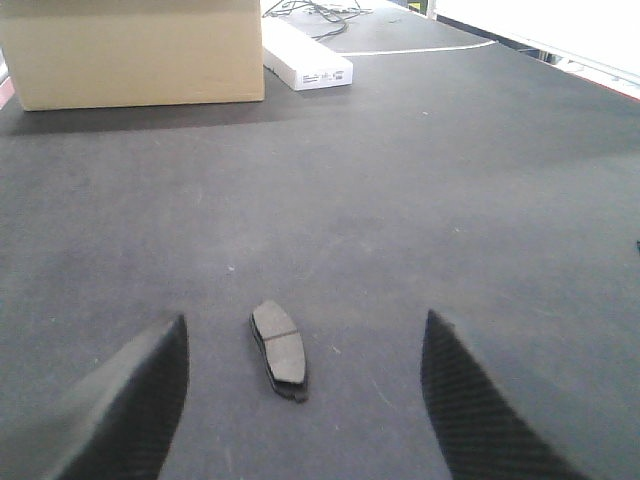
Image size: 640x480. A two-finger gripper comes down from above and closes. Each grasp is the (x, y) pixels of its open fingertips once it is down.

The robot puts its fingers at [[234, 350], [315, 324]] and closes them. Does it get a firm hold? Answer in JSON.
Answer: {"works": true}

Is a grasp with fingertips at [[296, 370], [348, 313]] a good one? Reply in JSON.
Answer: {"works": false, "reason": "finger_hits_object"}

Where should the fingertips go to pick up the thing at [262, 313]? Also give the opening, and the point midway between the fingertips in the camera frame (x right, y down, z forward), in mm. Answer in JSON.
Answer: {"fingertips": [[248, 355], [311, 339]], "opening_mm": 57, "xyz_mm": [-24, 113, 428]}

